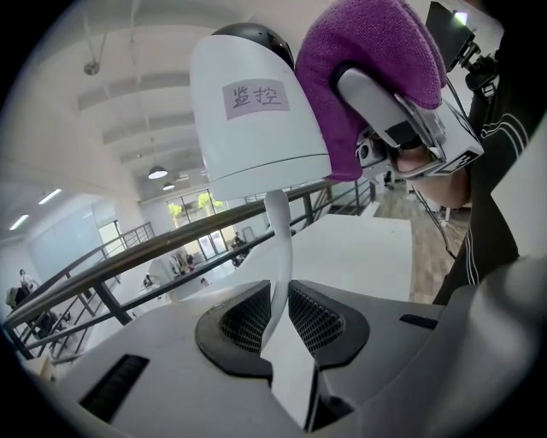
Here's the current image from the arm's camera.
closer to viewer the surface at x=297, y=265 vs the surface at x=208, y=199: the surface at x=297, y=265
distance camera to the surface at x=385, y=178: 4.2 metres
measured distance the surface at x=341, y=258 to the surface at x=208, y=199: 7.9 metres
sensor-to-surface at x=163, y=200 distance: 5.5 metres
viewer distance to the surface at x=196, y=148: 4.4 metres
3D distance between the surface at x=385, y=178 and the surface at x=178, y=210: 10.0 metres
